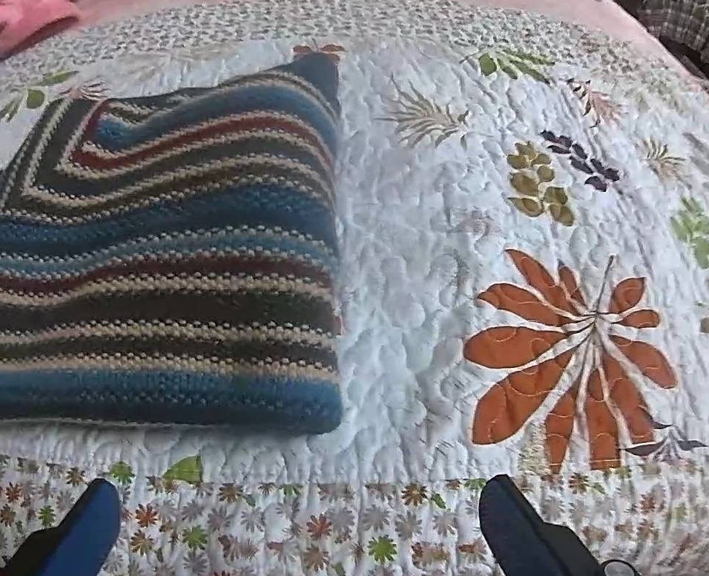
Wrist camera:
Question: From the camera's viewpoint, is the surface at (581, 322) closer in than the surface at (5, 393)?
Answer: No

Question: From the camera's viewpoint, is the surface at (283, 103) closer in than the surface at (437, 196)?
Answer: Yes

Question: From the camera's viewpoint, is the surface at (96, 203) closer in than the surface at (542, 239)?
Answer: Yes

